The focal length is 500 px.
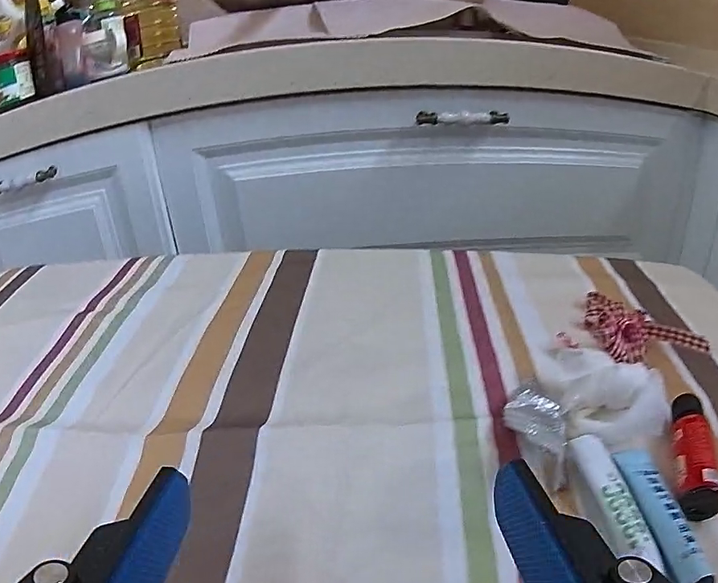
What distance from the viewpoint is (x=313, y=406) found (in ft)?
0.847

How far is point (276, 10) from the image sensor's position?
67.5 centimetres

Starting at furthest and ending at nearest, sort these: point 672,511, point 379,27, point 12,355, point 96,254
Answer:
point 96,254 > point 379,27 > point 12,355 > point 672,511

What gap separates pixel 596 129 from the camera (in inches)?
23.99

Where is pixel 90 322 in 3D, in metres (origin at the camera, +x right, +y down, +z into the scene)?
(-0.213, 0.020, 0.351)

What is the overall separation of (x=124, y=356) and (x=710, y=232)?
0.810 m

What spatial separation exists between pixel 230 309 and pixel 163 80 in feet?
1.143

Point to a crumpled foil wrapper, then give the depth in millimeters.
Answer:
[535,417], 217 millimeters

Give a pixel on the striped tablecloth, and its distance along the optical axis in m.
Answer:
(350, 417), 0.249 m

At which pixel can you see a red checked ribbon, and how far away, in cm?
[627,325], 26.2 cm

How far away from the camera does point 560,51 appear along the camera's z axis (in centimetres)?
54.0

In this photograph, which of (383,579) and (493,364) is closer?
(383,579)

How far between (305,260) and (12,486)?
0.288 m

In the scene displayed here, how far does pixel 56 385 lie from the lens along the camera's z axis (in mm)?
283

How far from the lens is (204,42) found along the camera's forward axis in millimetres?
642

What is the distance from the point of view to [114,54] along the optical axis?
0.632 metres

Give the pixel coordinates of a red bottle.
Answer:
(695, 458)

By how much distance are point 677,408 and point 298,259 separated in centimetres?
31.1

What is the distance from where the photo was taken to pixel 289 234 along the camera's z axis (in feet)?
2.148

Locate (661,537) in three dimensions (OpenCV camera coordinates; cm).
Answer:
(12.7, 9.7, 15.7)

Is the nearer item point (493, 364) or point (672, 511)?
point (672, 511)
